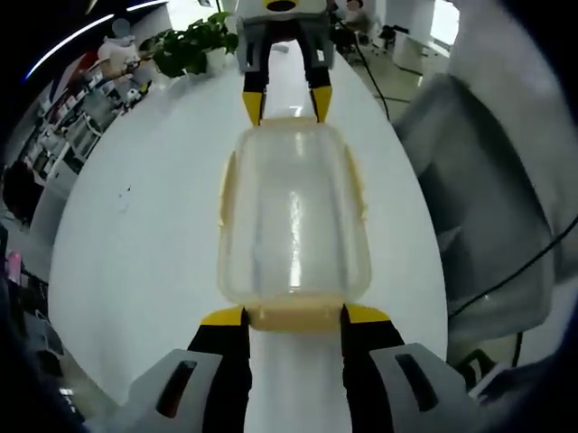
depth difference (the white table located at 135,234 farther than the spot at pixel 240,318)	179 millimetres
range the container located at 293,212 to the spot at pixel 142,282	275 millimetres
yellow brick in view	no
